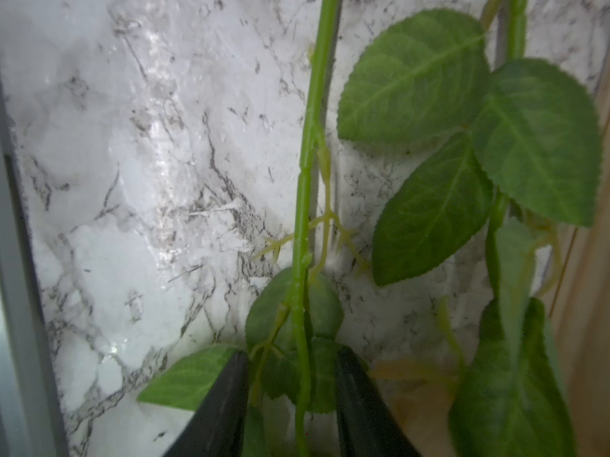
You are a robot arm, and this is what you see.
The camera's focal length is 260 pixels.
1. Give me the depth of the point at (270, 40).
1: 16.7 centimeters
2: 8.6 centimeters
2
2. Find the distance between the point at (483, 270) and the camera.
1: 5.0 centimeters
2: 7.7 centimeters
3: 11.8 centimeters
3
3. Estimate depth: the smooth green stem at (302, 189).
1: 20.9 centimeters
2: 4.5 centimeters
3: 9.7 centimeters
3
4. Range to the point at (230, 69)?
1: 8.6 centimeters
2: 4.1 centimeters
1
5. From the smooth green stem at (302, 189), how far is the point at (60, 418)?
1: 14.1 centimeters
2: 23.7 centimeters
1
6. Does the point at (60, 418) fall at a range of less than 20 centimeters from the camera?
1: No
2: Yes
2
